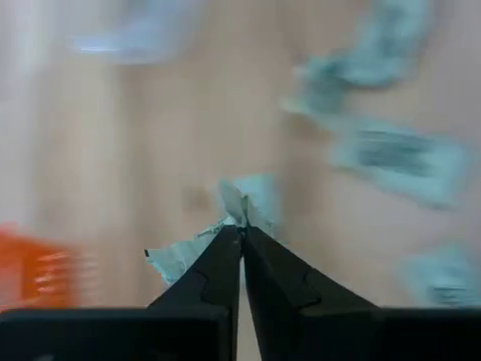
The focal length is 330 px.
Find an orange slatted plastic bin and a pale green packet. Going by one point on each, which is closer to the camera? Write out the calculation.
Orange slatted plastic bin: at (23, 281), depth ~ 19.3 cm
Pale green packet: at (417, 164), depth ~ 15.9 cm
Comparison: 15.9 < 19.3
Answer: pale green packet
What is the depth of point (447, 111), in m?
0.161
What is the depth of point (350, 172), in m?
0.173
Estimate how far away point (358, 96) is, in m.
0.179
